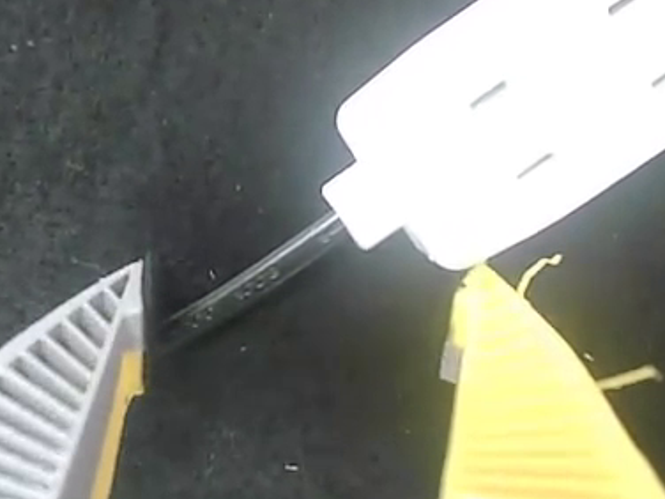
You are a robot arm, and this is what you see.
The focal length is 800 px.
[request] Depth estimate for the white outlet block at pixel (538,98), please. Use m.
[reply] 0.108
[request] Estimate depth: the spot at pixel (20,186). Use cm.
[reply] 12.1
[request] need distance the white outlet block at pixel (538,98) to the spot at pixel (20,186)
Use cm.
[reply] 7.7
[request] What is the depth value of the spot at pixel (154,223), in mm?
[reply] 126
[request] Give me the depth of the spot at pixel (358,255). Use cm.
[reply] 13.4
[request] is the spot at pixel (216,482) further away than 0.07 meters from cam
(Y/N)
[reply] Y
